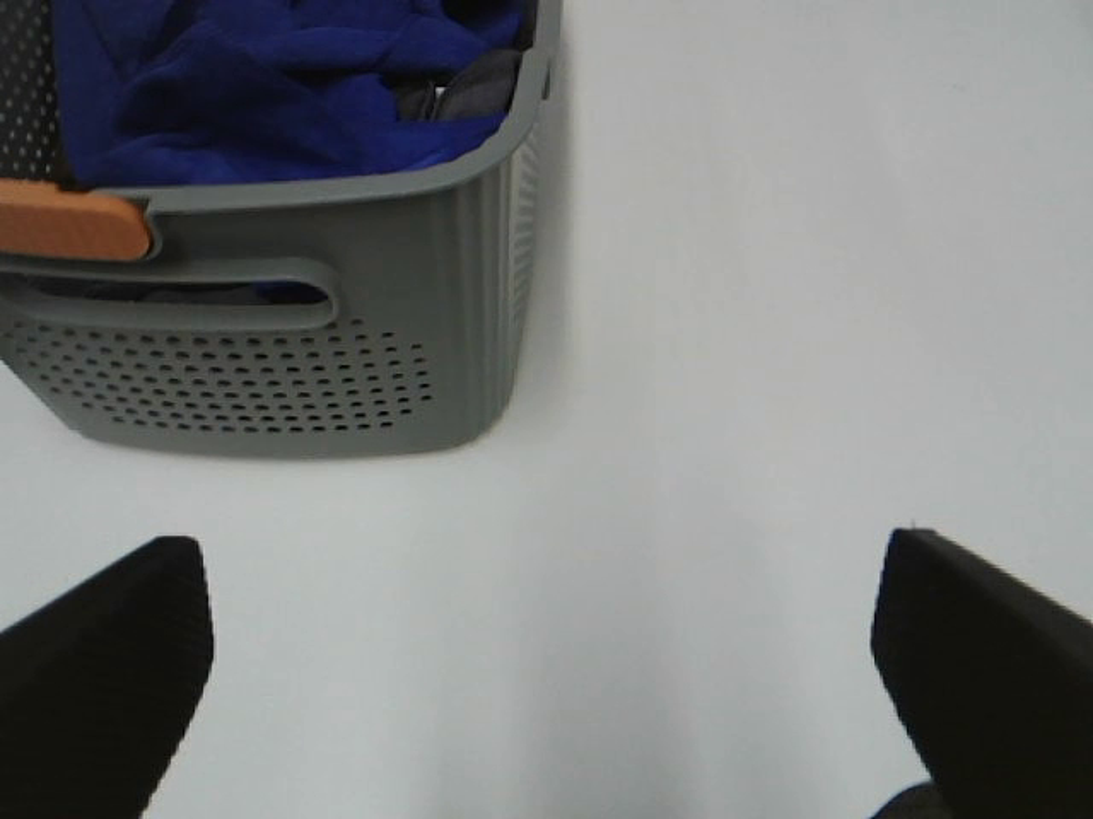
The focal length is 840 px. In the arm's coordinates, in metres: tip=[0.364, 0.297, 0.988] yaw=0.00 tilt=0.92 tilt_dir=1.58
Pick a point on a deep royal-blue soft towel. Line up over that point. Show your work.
Deep royal-blue soft towel: pixel (258, 87)
Spot straight below the gripper: (533, 792)
Offset right in the picture: about -0.132 m
Offset up in the picture: about 0.285 m
Picture right, in the arm's axes = (cos(yaw), sin(yaw)) = (cos(0.00), sin(0.00)) = (1.000, 0.000)
Picture up, in the arm's axes = (-sin(yaw), cos(yaw)) = (0.000, 1.000)
Move = offset right * picture right + offset up * picture up = -0.132 * (1.000, 0.000) + 0.285 * (0.000, 1.000) = (-0.132, 0.285) m
New position = tip + move = (0.364, 0.297) + (-0.132, 0.285) = (0.232, 0.582) m
Distance to move = sqrt((-0.132)^2 + 0.285^2) = 0.314 m
Lined up before the move (within 0.02 m)? 0.314 >= 0.02, so no
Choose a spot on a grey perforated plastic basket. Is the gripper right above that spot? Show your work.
Grey perforated plastic basket: pixel (275, 377)
Spot straight below the gripper: (533, 792)
Offset right in the picture: about -0.109 m
Offset up in the picture: about 0.146 m
Picture right, in the arm's axes = (cos(yaw), sin(yaw)) = (cos(0.00), sin(0.00)) = (1.000, 0.000)
Picture up, in the arm's axes = (-sin(yaw), cos(yaw)) = (0.000, 1.000)
Move = offset right * picture right + offset up * picture up = -0.109 * (1.000, 0.000) + 0.146 * (0.000, 1.000) = (-0.109, 0.146) m
New position = tip + move = (0.364, 0.297) + (-0.109, 0.146) = (0.255, 0.443) m
Distance to move = sqrt((-0.109)^2 + 0.146^2) = 0.182 m
Lined up (within 0.02 m)? 0.182 >= 0.02, so no
